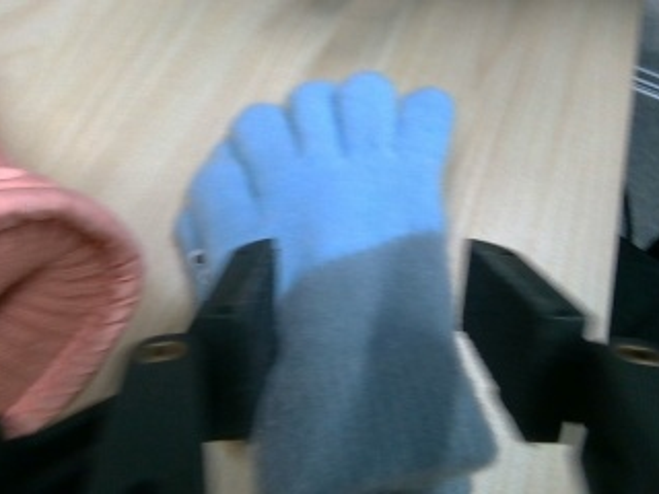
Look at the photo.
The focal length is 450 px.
What's the as-the-crow-flies distance from the spot at [526, 344] to the blue glove at [338, 196] in millimeters? approximately 72 mm
Is the camera closer to the blue glove at [338, 196] than to the spot at [139, 56]? Return a boolean. true
The spot at [320, 192] is how far from the camera in millimeters? approximately 133 mm
Measure how far the spot at [235, 89] and the spot at [233, 130] are from each other. [millimeters] approximately 29 mm
Now determine: the spot at [437, 229] or the spot at [233, 130], which is farther from the camera? the spot at [233, 130]
Tell me the distance between the spot at [139, 56] and the spot at [338, 258]. [millimeters] approximately 129 mm
Is the spot at [338, 258] nearer to the camera than the spot at [235, 89], or the other way round? the spot at [338, 258]
